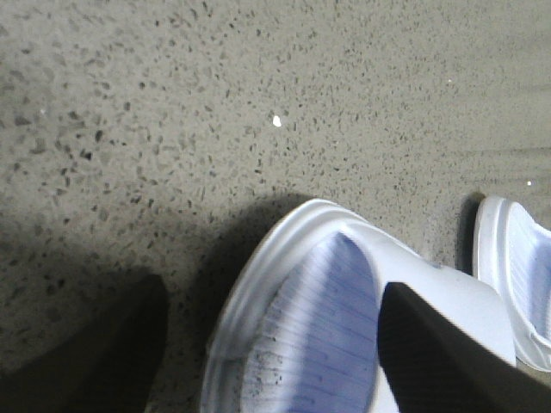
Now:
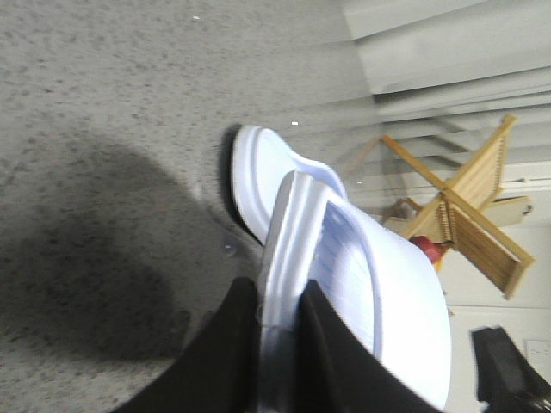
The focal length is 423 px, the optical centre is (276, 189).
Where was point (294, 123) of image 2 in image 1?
[529, 182]
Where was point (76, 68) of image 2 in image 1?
[357, 146]
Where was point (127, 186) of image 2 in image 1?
hidden
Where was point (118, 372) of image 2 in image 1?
out of view
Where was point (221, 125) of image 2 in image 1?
[463, 190]
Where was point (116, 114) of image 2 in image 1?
[381, 186]
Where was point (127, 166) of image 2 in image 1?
hidden
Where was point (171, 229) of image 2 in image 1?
hidden
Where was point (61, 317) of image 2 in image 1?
hidden
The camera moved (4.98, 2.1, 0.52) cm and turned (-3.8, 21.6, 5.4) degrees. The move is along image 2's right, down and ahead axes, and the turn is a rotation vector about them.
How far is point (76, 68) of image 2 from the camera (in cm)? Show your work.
Same point in image 1: (357, 146)
Lens distortion: small
Without the rotation = (357, 146) rotated by (3.8, -21.6, -5.4) degrees = (190, 117)
Shift in x = 190 - 76 = 114 px
Pixels from centre = 190 - 276 = -86 px
Depth = (focal length * move right - pixels from centre * move ahead) / shift = (423 * 4.98 - (-86) * 0.52) / 114 = (2106.54 - (-44.72)) / 114 = 2151.26 / 114 = 18.9 cm
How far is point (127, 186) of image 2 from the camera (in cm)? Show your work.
Same point in image 1: hidden, so can't triangulate
Depth by eye ~ 21.8 cm
